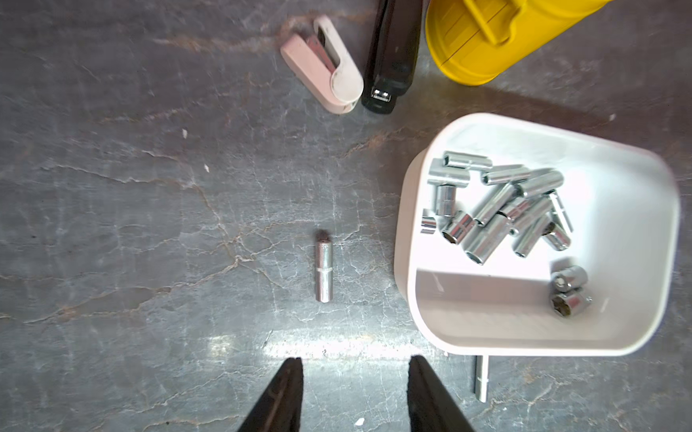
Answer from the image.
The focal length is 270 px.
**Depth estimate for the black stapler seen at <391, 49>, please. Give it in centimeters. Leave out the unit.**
19.6

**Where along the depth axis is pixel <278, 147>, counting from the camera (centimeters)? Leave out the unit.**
22.8

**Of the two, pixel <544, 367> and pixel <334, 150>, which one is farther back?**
pixel <544, 367>

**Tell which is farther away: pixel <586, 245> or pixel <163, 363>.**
pixel <586, 245>

